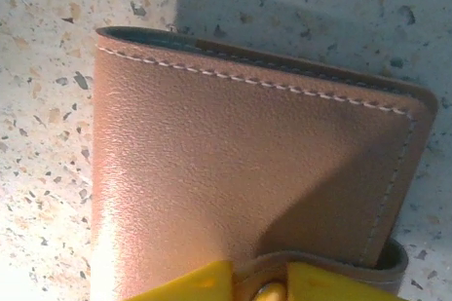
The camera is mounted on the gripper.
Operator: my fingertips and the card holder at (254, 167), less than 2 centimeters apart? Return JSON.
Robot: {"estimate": false}
